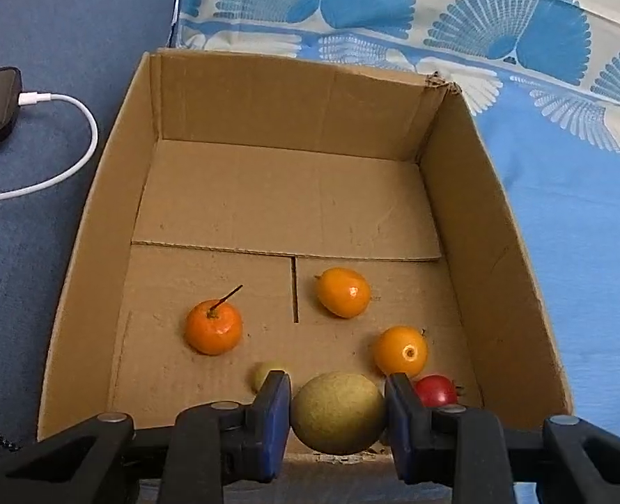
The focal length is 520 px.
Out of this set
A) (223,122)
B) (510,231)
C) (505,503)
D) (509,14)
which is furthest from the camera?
(509,14)

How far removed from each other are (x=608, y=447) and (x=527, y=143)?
0.612m

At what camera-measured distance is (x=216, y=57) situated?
1.389ft

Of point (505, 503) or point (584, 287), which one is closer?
point (505, 503)

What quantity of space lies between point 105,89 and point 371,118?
0.244 m

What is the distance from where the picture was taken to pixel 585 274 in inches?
19.51

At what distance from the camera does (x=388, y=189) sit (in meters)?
0.490

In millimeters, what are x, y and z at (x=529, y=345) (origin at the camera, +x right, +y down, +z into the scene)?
(138, 59, 303)

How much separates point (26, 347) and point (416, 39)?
24.90 inches

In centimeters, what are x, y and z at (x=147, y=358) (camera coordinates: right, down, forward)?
(-11.6, 7.4, 34.9)

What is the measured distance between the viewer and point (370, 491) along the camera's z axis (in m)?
0.257

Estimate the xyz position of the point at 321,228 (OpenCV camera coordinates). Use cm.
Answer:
(1.0, -2.0, 45.0)

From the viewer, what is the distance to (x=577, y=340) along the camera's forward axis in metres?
0.441

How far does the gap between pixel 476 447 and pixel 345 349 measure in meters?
0.298

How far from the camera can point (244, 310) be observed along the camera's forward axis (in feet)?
1.276

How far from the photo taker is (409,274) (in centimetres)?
43.1

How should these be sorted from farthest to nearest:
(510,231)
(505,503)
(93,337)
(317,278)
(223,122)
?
(223,122) → (317,278) → (510,231) → (93,337) → (505,503)

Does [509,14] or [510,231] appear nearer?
[510,231]

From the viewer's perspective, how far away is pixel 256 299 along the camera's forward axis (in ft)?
1.304

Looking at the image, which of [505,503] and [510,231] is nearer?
[505,503]

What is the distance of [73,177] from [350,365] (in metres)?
0.239

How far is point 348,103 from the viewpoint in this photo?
18.32 inches

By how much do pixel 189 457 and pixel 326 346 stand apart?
30.6 cm
